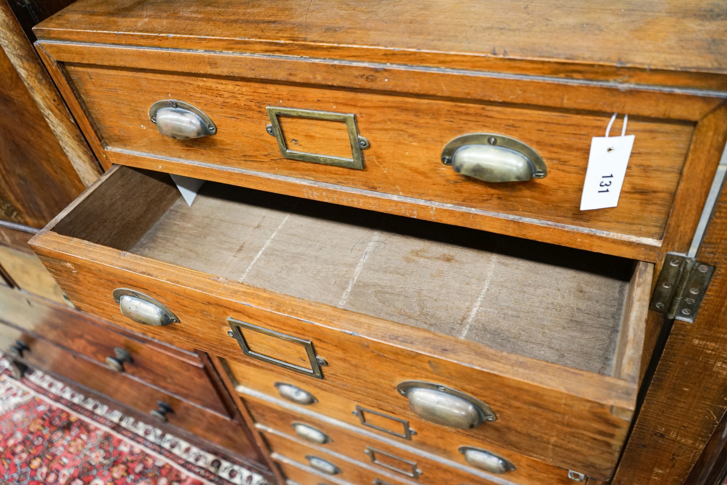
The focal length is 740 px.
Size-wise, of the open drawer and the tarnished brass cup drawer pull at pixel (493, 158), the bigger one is the open drawer.
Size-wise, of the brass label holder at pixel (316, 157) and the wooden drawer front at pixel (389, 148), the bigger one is the wooden drawer front.
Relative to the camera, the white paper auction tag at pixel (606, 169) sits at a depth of 0.586 m.
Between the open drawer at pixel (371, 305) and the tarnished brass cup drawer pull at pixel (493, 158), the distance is 0.225 m.
